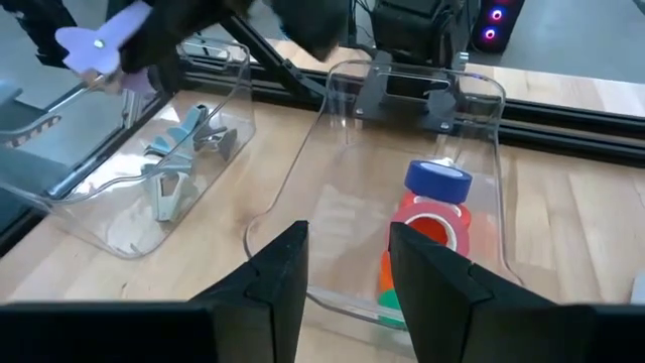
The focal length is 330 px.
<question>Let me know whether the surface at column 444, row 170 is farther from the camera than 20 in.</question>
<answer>No</answer>
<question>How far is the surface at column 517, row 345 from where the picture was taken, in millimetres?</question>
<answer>48</answer>
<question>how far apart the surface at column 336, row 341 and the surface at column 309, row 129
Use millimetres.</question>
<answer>268</answer>
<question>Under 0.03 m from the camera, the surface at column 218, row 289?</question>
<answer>No</answer>
